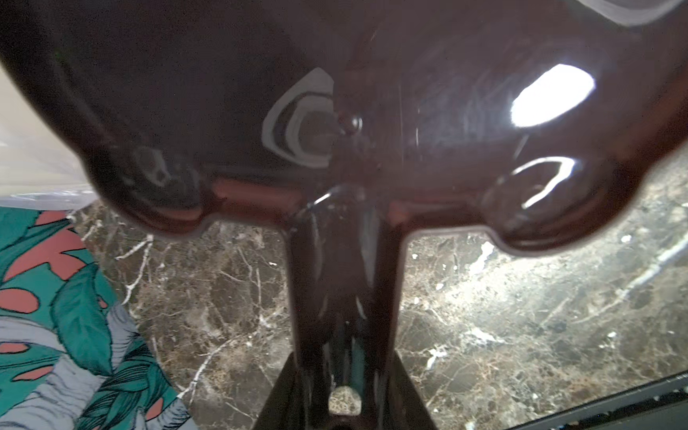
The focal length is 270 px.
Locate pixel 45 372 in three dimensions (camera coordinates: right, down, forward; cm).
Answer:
(-41.7, 20.6, 37.0)

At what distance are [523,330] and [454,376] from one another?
0.251 feet

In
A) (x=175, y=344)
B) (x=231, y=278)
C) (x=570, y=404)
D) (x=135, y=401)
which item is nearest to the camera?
(x=570, y=404)

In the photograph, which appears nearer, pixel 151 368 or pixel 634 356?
pixel 634 356

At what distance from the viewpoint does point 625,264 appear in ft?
0.65

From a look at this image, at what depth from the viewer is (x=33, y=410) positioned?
34.4cm

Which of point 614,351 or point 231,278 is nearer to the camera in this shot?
point 614,351

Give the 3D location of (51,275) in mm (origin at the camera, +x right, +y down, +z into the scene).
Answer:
(-477, 92, 432)

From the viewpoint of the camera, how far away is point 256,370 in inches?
13.69

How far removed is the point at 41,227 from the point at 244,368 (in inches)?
17.28

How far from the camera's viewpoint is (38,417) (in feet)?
1.13

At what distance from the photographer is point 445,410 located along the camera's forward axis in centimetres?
26.7

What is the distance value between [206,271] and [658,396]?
0.45 metres

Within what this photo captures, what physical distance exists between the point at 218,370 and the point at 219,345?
3.8 cm

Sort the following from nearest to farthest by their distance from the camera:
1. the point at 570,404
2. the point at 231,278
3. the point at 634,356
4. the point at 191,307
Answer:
1. the point at 634,356
2. the point at 570,404
3. the point at 231,278
4. the point at 191,307

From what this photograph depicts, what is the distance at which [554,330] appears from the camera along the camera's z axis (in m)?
0.22

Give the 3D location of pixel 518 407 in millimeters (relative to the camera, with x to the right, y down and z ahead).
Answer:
(158, 163, 242)

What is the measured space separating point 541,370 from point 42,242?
0.72 m

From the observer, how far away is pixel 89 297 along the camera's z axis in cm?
45.4

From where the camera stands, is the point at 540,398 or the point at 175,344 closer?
the point at 540,398

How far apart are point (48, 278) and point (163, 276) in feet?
0.74

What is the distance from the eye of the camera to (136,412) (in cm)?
41.8

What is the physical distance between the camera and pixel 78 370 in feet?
1.30
